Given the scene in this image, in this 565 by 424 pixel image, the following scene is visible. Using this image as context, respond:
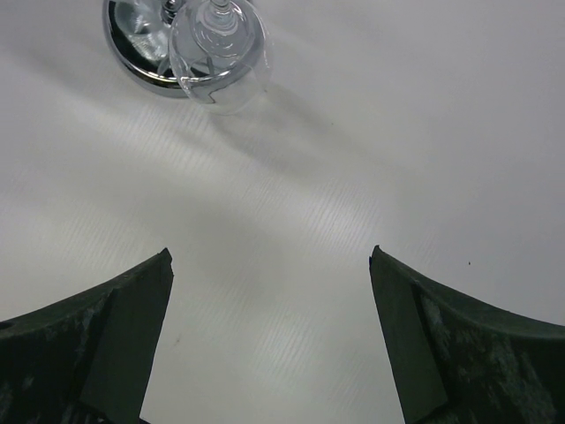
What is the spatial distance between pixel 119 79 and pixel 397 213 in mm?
313

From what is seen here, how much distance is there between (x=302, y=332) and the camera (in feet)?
1.155

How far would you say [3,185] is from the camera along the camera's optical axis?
1.104 feet

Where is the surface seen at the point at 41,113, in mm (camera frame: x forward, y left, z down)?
(339, 242, -99)

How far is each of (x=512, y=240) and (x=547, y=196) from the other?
62mm

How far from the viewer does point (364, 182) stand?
1.171 ft

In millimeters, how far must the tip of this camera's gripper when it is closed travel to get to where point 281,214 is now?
204

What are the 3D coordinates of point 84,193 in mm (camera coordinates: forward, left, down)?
(341, 199, -21)

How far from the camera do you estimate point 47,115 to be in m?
0.339

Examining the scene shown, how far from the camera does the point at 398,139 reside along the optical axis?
36.0 centimetres

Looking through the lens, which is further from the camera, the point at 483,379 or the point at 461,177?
the point at 461,177

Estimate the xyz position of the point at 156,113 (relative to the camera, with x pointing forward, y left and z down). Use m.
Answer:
(0.346, 0.129, -0.100)

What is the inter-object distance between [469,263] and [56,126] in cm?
44.4

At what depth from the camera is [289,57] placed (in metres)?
0.354

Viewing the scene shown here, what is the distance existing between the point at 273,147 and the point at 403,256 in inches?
6.91

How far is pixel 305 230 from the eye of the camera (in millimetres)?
353

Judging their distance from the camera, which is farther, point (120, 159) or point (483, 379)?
point (120, 159)

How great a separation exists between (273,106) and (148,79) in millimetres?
123

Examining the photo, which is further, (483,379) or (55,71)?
(55,71)

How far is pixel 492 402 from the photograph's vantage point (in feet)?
0.214

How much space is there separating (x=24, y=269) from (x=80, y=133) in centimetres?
14.5

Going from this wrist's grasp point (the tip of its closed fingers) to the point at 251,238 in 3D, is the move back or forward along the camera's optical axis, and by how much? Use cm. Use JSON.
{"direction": "forward", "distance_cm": 20.1}

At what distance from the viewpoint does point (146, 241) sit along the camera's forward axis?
344 millimetres

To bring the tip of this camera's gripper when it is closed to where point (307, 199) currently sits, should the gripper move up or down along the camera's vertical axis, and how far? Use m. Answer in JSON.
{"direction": "up", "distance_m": 0.035}

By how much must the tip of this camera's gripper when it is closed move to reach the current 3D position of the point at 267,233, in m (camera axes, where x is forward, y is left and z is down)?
(0.202, 0.011, 0.000)
